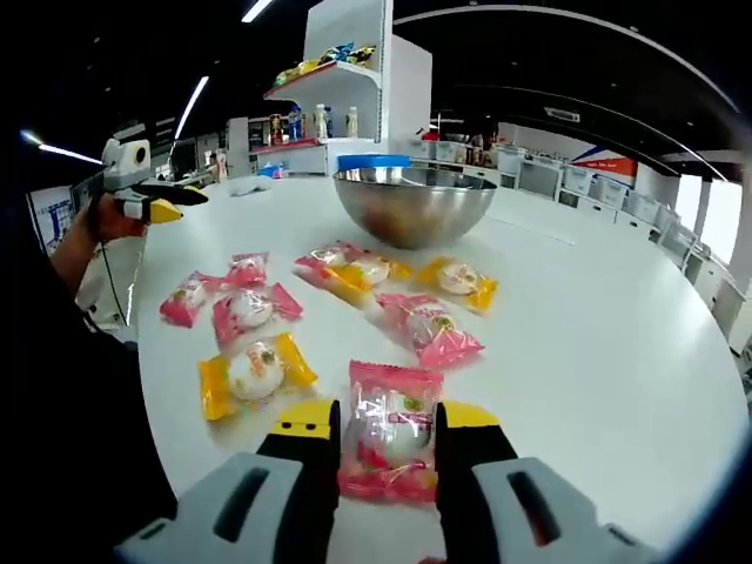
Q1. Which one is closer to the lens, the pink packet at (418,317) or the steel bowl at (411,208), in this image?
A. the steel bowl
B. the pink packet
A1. B. the pink packet

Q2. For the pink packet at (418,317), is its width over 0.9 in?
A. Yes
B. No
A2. A. Yes

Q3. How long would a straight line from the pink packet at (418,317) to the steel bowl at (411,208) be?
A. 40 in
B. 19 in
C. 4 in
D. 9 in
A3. C. 4 in

